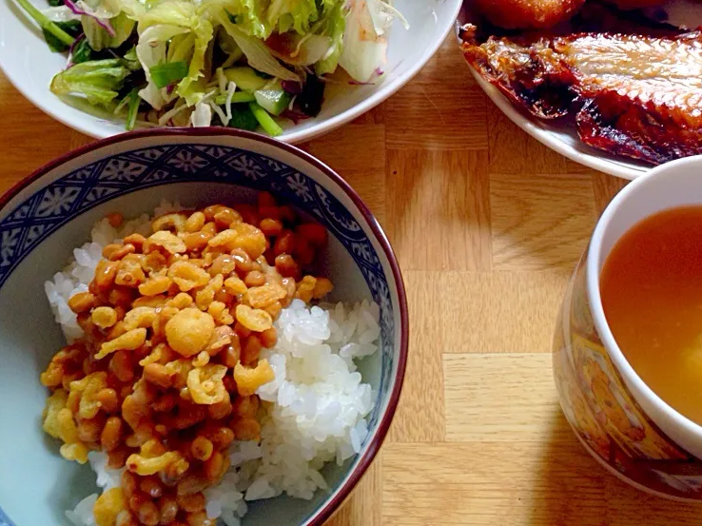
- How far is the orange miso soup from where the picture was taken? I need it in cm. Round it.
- The camera is 30 centimetres from the orange miso soup.
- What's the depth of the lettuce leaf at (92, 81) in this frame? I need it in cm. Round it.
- 39 centimetres or so.
